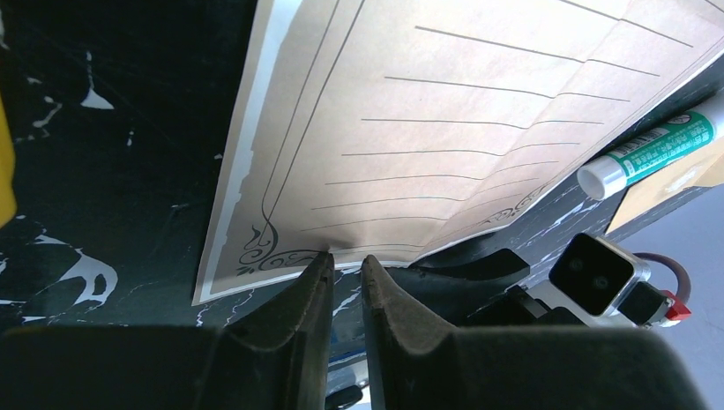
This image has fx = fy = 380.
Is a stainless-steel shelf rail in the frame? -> No
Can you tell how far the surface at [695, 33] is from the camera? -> 0.127 metres
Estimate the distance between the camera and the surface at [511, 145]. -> 0.137 metres
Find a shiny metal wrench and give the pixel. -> Not in the image
